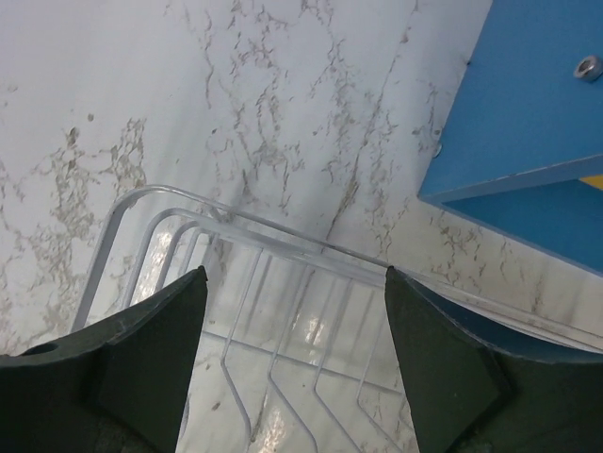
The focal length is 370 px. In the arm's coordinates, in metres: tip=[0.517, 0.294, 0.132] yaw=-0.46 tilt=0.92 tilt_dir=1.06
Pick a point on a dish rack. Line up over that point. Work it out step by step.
Dish rack: pixel (296, 373)
Where the gripper would land: (285, 265)
Error right in the picture ≈ 0.007 m
Error up in the picture ≈ -0.076 m
Picture right, in the arm's axes = (cos(yaw), sin(yaw)) = (cos(-0.46), sin(-0.46)) = (0.896, -0.444)
Picture up, in the arm's axes = (-sin(yaw), cos(yaw)) = (0.444, 0.896)
Move = error right * picture right + error up * picture up = 0.007 * (0.896, -0.444) + (-0.076) * (0.444, 0.896) = (-0.027, -0.071) m
New position = tip + move = (0.517, 0.294) + (-0.027, -0.071) = (0.490, 0.223) m
Length of the move = sqrt((-0.027)^2 + (-0.071)^2) = 0.076 m
Lined up already (within 0.02 m)? 0.076 >= 0.02, so no
